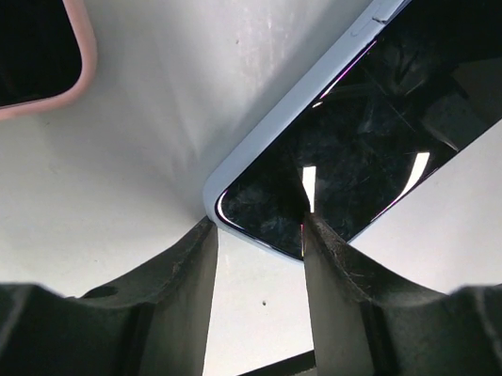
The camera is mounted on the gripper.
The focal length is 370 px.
A hand reaching in from which edge of the photo is more likely to knock the pink case at (58, 100), left or right? -> left
Would the phone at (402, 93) have to move leftward in the picture to reach its centre? -> yes
Which direction in the picture, left or right, would the phone travel if it were pushed directly away from the gripper? -> right
Which way should the camera turn, left or right, for the pink case at (58, 100) to still be visible after whatever is at the centre of the current view has left the frame? -> left
